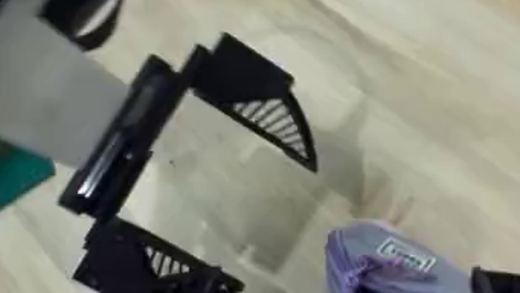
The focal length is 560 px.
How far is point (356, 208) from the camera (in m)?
0.476
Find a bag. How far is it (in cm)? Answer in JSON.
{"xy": [380, 266], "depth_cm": 36.5}
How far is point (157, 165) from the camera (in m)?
0.552
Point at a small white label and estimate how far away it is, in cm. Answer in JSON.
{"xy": [417, 260], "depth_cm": 39.0}
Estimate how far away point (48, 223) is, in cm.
57.4
